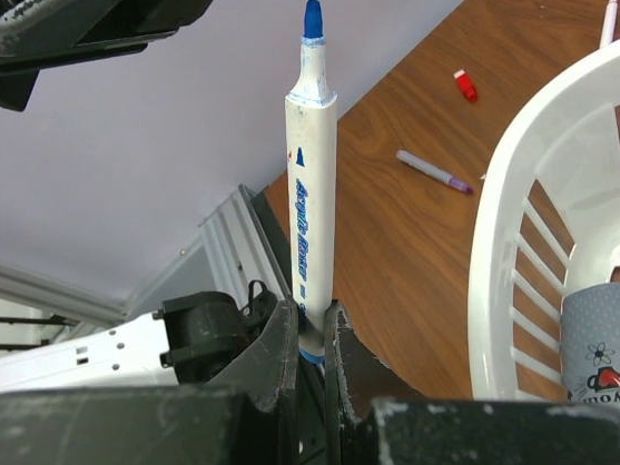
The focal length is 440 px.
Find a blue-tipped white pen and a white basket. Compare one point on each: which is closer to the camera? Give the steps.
Blue-tipped white pen: pixel (312, 116), depth ≈ 9.7 cm
White basket: pixel (561, 141), depth ≈ 25.2 cm
Compare the depths: 9.7 < 25.2
Answer: blue-tipped white pen
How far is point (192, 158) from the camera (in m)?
0.593
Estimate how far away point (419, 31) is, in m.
0.574
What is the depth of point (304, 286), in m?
0.132
